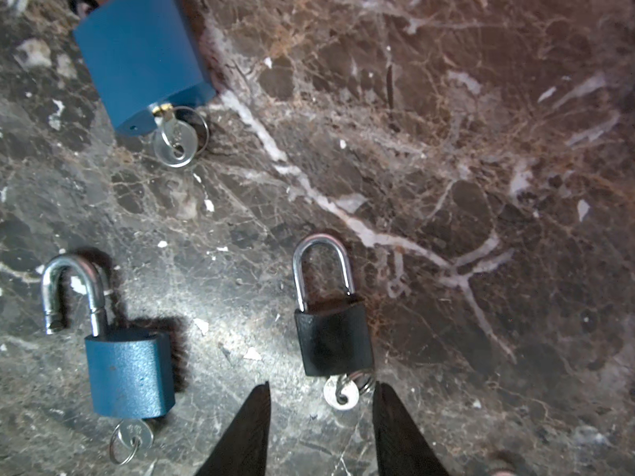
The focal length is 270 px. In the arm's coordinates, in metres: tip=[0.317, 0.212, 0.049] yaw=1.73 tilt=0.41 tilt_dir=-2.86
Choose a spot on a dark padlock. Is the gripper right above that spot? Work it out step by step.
Dark padlock: pixel (334, 334)
Spot straight below the gripper: (319, 365)
Error right in the picture ≈ 0.006 m
Error up in the picture ≈ 0.013 m
Picture right, in the arm's axes = (cos(yaw), sin(yaw)) = (cos(1.73), sin(1.73)) = (-0.159, 0.987)
Picture up, in the arm's axes = (-sin(yaw), cos(yaw)) = (-0.987, -0.159)
Move = error right * picture right + error up * picture up = 0.006 * (-0.159, 0.987) + 0.013 * (-0.987, -0.159) = (-0.014, 0.004) m
New position = tip + move = (0.317, 0.212) + (-0.014, 0.004) = (0.303, 0.216) m
Length of the move = sqrt((-0.014)^2 + 0.004^2) = 0.015 m
Lined up (within 0.02 m)? 0.015 < 0.02, so yes
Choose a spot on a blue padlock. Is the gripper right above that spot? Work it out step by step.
Blue padlock: pixel (135, 40)
Spot straight below the gripper: (319, 365)
Error right in the picture ≈ -0.070 m
Error up in the picture ≈ 0.124 m
Picture right, in the arm's axes = (cos(yaw), sin(yaw)) = (cos(1.73), sin(1.73)) = (-0.159, 0.987)
Picture up, in the arm's axes = (-sin(yaw), cos(yaw)) = (-0.987, -0.159)
Move = error right * picture right + error up * picture up = -0.070 * (-0.159, 0.987) + 0.124 * (-0.987, -0.159) = (-0.111, -0.089) m
New position = tip + move = (0.317, 0.212) + (-0.111, -0.089) = (0.206, 0.123) m
Length of the move = sqrt((-0.111)^2 + (-0.089)^2) = 0.142 m
Lined up (within 0.02 m)? 0.142 >= 0.02, so no
